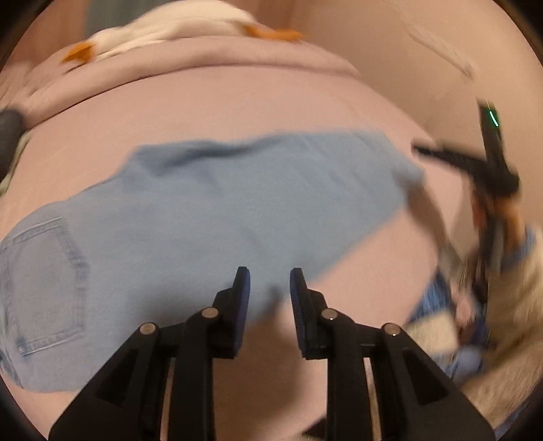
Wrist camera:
Can you tell how far the spot at pixel (289,207) is from the camera (cm)? No need to be exact. Use a full sentence.
=> Looking through the camera, the spot at pixel (289,207) is about 21 cm away.
Compare the pants near (217,210) with the rumpled pink blanket near (190,57): which one is closer to the camera? Use a full sentence.
=> When the pants near (217,210) and the rumpled pink blanket near (190,57) are compared by distance to the camera, the closer is the pants.
What depth does the camera see the bed near (305,101) at (cm)? No need to be exact. Use a full sentence.
=> The camera sees the bed near (305,101) at a depth of 38 cm.
Based on this photo, what's the distance between the rumpled pink blanket near (190,57) and the pants near (217,210) (cm)? No need to be exact. Use a full sentence.
=> The pants near (217,210) lies at a distance from the rumpled pink blanket near (190,57) of about 47 cm.
